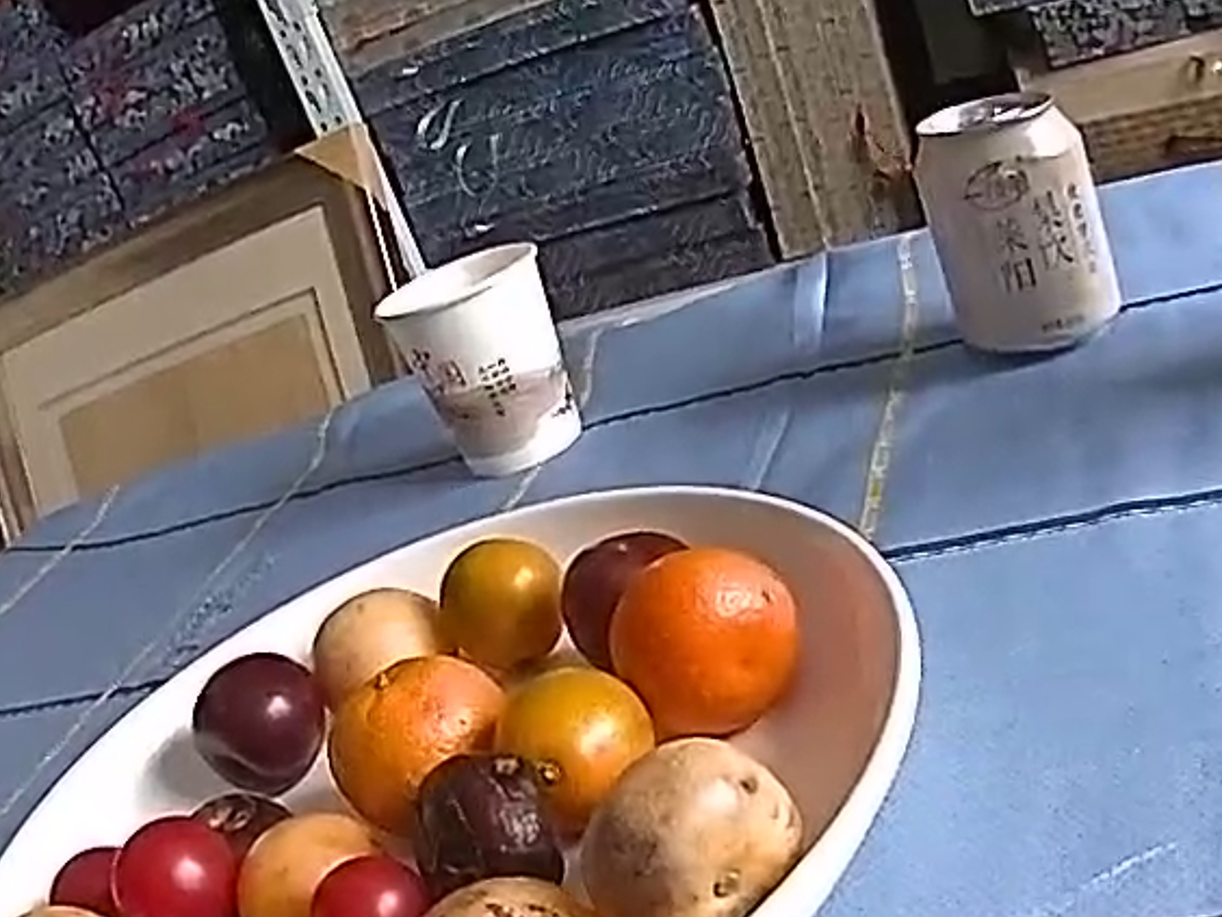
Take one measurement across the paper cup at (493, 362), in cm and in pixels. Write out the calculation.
True size ≈ 5.9 cm
Endpoints: (428, 395), (556, 332)
Size in the image = sqrt((556 - 428)^2 + (395 - 332)^2) = 143 px
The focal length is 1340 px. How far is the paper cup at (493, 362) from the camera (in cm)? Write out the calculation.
Distance from the camera = focal length * true size / size in the image = 1340 * 5.9 / 143 = 55.3 cm
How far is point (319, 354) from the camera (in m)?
1.41
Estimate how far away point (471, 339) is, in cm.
53.2
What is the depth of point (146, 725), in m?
0.40
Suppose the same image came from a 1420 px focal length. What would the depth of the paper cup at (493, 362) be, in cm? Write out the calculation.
Distance from the camera = focal length * true size / size in the image = 1420 * 5.9 / 143 = 58.6 cm
